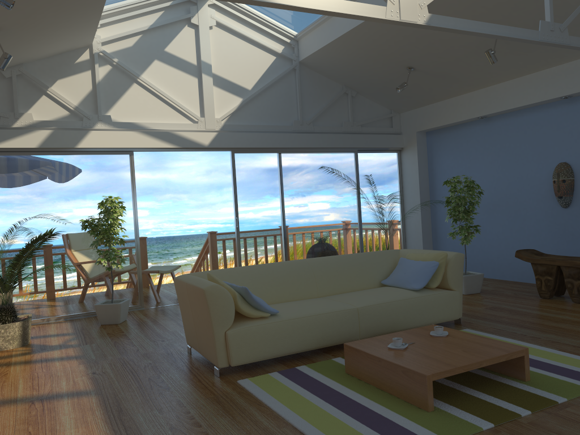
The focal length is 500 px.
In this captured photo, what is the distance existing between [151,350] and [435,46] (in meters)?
4.59

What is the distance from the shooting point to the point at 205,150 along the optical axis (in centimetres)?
661

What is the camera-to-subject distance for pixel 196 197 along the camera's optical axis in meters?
13.2

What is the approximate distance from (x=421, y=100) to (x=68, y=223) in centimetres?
512

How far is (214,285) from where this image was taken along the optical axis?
345 cm

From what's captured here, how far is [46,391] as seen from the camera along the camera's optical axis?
3.40 m

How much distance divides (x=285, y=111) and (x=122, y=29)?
2.39 meters

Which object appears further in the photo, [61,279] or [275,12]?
[275,12]

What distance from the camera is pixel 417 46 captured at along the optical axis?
19.8ft

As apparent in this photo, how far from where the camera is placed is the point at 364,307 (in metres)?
3.96

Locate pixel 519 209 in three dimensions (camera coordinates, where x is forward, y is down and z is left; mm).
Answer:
(6457, -98, -2945)

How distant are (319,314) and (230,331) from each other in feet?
2.31

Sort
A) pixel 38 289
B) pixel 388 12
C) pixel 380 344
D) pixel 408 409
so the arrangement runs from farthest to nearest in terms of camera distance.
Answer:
1. pixel 38 289
2. pixel 380 344
3. pixel 388 12
4. pixel 408 409

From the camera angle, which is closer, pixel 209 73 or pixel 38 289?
pixel 38 289

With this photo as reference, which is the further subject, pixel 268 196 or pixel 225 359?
pixel 268 196

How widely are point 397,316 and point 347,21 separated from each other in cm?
380

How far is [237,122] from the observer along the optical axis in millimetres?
6877

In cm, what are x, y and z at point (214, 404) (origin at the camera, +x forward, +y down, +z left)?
(298, 111, 45)

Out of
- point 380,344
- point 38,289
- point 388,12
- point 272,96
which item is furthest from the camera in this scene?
point 272,96

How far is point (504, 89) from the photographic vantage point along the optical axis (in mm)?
6304

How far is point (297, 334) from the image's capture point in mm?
3666

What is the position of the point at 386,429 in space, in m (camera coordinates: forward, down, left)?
(2.49, 1.05, -0.48)

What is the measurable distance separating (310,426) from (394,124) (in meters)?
6.22
